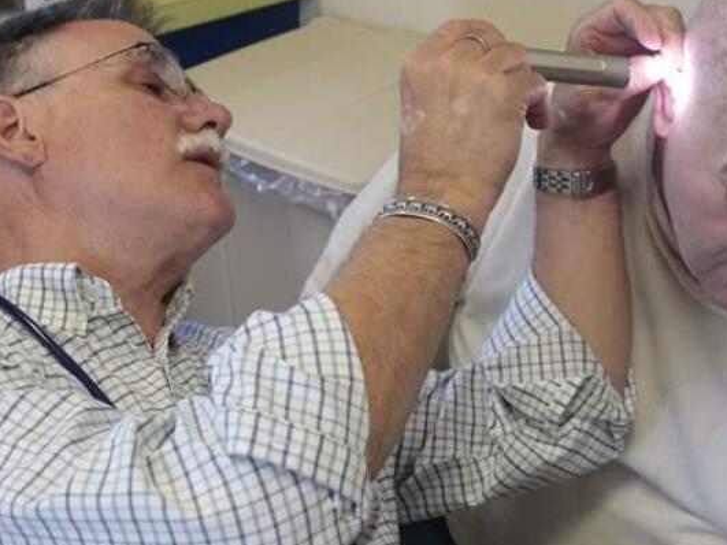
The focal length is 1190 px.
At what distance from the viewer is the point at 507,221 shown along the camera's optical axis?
1.43 m

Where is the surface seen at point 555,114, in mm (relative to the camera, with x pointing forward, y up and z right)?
(1283, 172, 208)

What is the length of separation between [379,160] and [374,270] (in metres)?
0.81

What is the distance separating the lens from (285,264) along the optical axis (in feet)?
6.45

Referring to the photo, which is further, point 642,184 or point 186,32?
point 186,32

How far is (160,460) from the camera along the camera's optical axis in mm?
896

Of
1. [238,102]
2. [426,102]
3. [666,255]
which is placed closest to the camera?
[426,102]

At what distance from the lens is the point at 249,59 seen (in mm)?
2174

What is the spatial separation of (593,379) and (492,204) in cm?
28

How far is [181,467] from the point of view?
88 cm

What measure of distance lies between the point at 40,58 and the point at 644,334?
728mm

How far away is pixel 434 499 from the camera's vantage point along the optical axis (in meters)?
1.35

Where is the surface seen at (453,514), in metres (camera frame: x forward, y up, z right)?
(1.50, -0.30, 0.11)

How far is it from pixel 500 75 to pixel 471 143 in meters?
0.07

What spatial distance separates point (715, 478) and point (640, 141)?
38 cm

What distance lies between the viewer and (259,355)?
2.94 feet

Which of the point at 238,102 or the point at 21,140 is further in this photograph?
the point at 238,102

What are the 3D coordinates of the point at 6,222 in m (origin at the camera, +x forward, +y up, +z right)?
(1.25, 0.05, -0.37)

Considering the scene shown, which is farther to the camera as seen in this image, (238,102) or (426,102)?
(238,102)

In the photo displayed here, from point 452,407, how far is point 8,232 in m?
0.51

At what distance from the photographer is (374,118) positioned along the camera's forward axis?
6.30 feet

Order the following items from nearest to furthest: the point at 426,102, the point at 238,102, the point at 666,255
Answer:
the point at 426,102 → the point at 666,255 → the point at 238,102

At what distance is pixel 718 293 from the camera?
118 centimetres
